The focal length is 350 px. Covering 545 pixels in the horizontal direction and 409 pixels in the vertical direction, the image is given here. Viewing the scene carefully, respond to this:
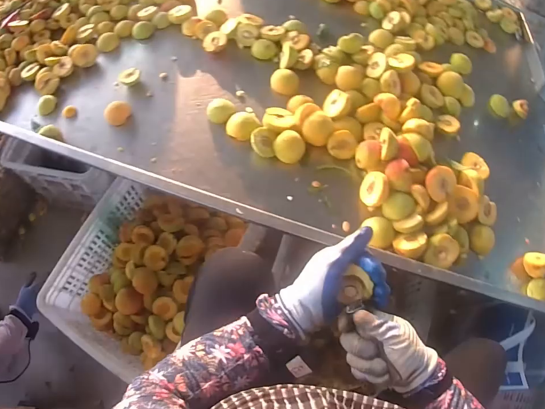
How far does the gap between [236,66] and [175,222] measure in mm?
412

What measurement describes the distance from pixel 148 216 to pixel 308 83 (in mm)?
532

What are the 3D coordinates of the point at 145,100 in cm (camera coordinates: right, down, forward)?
(-28.5, -23.5, 73.6)

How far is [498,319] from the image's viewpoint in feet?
2.41

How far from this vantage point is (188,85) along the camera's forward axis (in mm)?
741

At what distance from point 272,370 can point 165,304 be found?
467mm

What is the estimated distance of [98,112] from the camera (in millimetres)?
700

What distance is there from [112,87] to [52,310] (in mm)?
550

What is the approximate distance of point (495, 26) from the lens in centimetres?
97.7

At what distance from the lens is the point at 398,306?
2.670ft

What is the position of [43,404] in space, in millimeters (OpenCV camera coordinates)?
(-671, 617, 764)

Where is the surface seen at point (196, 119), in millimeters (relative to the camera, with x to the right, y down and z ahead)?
(-156, -178, 707)

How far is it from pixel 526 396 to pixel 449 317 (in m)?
0.37

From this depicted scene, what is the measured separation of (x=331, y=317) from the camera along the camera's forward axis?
1.391ft

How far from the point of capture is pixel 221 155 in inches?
26.41

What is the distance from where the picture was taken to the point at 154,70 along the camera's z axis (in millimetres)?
770

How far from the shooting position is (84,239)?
2.428 feet

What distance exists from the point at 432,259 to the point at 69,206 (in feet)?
3.39
